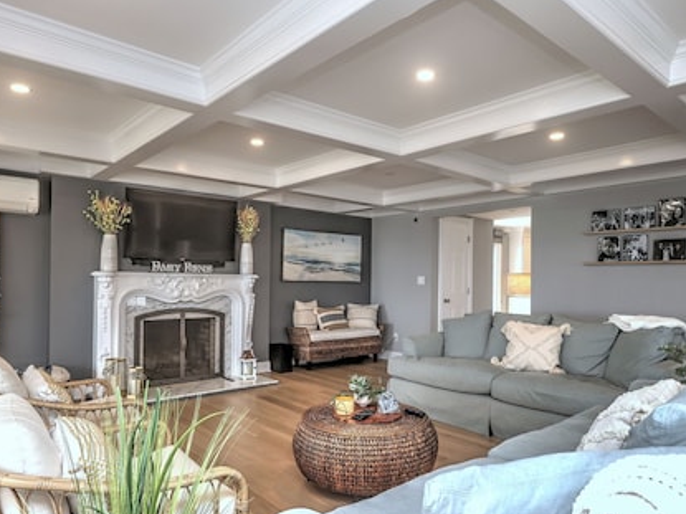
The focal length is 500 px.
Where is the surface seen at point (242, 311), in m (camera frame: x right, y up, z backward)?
(-1.26, -0.70, -6.33)

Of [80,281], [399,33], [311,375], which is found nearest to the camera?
[399,33]

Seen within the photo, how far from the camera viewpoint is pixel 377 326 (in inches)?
308

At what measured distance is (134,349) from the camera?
18.3 ft

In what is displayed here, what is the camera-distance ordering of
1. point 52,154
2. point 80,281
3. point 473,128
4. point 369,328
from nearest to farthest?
point 473,128
point 52,154
point 80,281
point 369,328

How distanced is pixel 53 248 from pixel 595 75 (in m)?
5.01

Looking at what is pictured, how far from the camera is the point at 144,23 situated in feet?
8.46

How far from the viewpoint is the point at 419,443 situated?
260 cm

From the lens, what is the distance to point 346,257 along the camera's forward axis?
798 cm

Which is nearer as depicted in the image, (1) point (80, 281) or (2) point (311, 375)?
(1) point (80, 281)

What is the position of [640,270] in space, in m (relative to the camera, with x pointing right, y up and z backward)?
(3.13, -0.14, -5.17)

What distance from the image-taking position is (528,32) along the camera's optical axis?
2504mm

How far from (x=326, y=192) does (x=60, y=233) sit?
3013 mm

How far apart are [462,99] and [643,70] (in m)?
1.20

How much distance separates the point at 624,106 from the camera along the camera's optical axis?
10.1ft

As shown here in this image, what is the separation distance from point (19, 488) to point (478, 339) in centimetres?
390

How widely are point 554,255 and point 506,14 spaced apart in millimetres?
4206

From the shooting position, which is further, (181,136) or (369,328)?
(369,328)

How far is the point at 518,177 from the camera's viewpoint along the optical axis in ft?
17.8

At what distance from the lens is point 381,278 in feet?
26.9

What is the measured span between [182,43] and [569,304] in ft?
16.0

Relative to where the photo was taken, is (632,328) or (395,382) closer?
(632,328)

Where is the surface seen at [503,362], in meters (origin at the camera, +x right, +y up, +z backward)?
(1.36, -0.90, -4.17)
